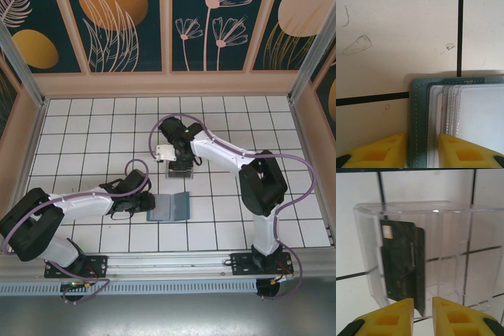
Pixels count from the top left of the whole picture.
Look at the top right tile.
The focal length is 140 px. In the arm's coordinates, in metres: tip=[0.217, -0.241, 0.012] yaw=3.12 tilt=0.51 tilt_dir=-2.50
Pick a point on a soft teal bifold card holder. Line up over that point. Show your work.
Soft teal bifold card holder: at (416, 112)
Spot straight below the gripper: (421, 139)
Gap right in the image ≈ -0.003 m
Gap up in the image ≈ 0.018 m
Image right, in the arm's axes = (cos(yaw), sin(yaw)) = (cos(3.12), sin(3.12)) = (-1.000, 0.022)
Image up, in the arm's axes = (-sin(yaw), cos(yaw)) = (-0.022, -1.000)
Move = gap right × image right + gap up × image up = -0.003 × (-1.000, 0.022) + 0.018 × (-0.022, -1.000) = (0.003, -0.018) m
Goal = tip + move = (0.217, -0.241) + (0.003, -0.018) = (0.220, -0.259) m
Length of the move = √(0.003² + (-0.018)²) = 0.018 m
Lined up already (within 0.02 m)? 0.018 < 0.02, so yes
